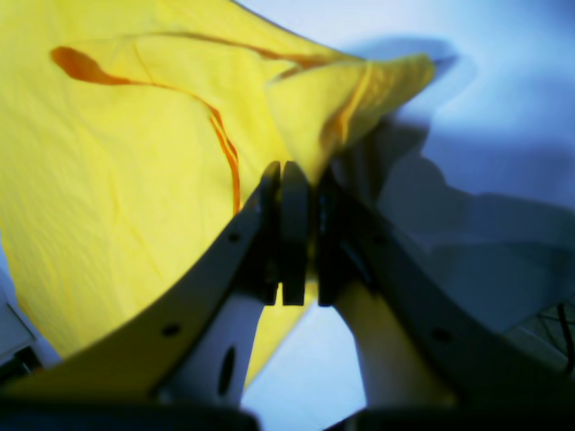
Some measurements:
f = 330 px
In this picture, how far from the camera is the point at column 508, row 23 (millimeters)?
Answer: Roughly 98 millimeters from the viewpoint.
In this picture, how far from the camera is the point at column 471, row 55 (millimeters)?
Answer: Roughly 106 millimeters from the viewpoint.
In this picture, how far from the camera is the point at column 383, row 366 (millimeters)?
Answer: Roughly 70 millimeters from the viewpoint.
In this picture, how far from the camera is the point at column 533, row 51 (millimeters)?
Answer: Roughly 96 millimeters from the viewpoint.
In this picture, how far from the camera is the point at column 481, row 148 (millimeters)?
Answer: Roughly 114 millimeters from the viewpoint.
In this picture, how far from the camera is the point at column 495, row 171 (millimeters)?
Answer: Roughly 115 millimeters from the viewpoint.
